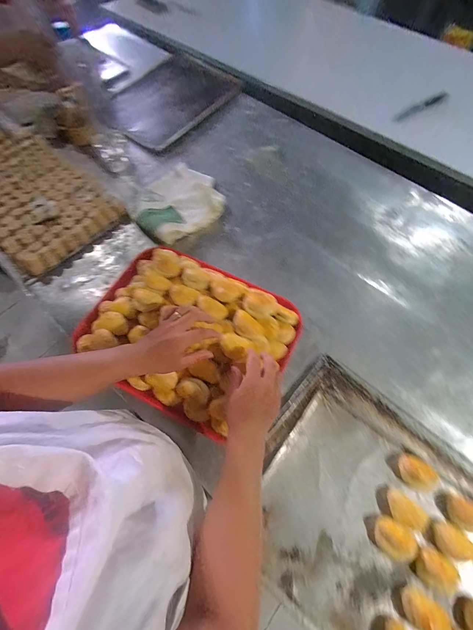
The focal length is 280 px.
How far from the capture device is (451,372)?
60.8 cm

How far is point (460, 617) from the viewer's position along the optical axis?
42.5 centimetres

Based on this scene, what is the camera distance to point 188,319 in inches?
18.69

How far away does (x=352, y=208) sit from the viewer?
2.630 feet

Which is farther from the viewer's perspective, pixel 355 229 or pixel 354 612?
pixel 355 229

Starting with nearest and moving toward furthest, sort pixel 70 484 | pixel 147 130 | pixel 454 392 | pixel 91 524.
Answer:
pixel 91 524, pixel 70 484, pixel 454 392, pixel 147 130

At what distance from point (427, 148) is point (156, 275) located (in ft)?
5.059

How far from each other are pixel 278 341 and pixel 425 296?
1.275 feet

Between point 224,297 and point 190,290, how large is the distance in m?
0.072

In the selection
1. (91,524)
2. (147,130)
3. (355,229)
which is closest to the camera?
(91,524)

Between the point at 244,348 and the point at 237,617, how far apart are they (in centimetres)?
35.4

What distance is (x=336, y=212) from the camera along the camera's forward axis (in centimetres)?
79.4

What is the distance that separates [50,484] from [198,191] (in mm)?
765

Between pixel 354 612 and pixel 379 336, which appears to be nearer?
pixel 354 612

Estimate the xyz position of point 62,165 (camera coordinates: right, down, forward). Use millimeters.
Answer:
(-499, -429, 793)

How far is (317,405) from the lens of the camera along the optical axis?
1.843ft

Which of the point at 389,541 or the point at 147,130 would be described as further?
the point at 147,130

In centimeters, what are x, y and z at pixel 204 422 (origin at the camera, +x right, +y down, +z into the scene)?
(-6.4, 21.5, 55.1)

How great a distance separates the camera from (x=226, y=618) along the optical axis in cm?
31.0

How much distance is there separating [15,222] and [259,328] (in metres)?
0.686

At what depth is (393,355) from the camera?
63.0 cm

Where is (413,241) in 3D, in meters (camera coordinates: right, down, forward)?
(0.483, -0.200, 0.751)

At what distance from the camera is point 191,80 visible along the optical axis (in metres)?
0.927
